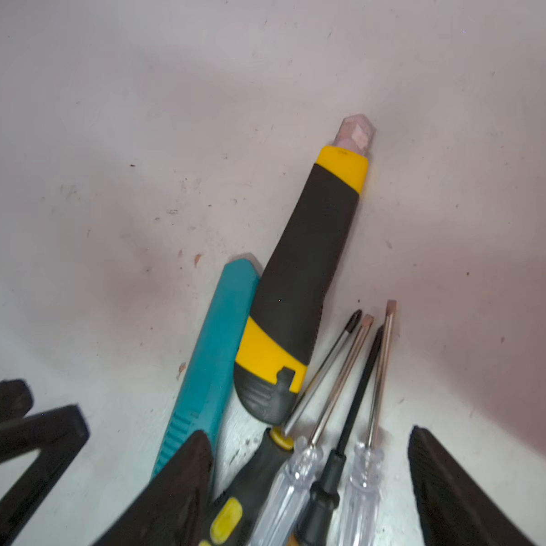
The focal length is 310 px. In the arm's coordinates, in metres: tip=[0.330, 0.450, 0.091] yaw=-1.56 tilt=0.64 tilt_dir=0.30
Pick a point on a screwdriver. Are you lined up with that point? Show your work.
Screwdriver: pixel (229, 520)
Where the gripper would land if lowered vertically: (329, 391)
Offset right in the image: about -0.049 m
Offset up in the image: about -0.055 m
Image right, in the arm's axes = (cos(yaw), sin(yaw)) = (cos(-1.56), sin(-1.56)) = (0.011, -1.000)
Image up, in the arm's axes = (-sin(yaw), cos(yaw)) = (1.000, 0.011)
Move = offset right * image right + offset up * image up = -0.049 * (0.011, -1.000) + (-0.055) * (1.000, 0.011) = (-0.056, 0.048) m
Goal = tip + move = (0.330, 0.450) + (-0.056, 0.048) = (0.274, 0.498) m
Distance to move = sqrt((-0.056)^2 + 0.048^2) = 0.074 m
Lined up (within 0.02 m)? 0.074 >= 0.02, so no
